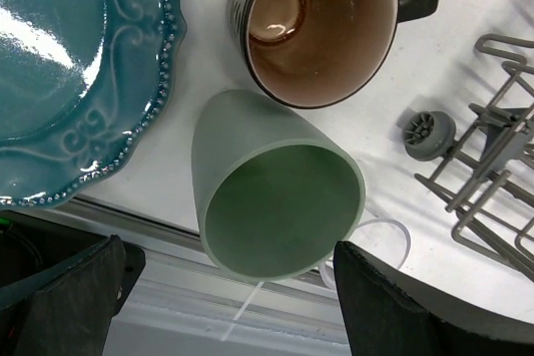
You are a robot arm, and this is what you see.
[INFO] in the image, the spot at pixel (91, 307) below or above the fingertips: below
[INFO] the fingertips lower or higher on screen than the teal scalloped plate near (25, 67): lower
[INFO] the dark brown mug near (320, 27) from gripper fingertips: 14 cm
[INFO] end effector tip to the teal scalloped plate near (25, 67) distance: 14 cm
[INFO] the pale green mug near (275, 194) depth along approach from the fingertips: 8 cm
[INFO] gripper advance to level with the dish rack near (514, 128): 9 cm
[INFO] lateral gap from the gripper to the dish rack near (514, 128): right by 15 cm
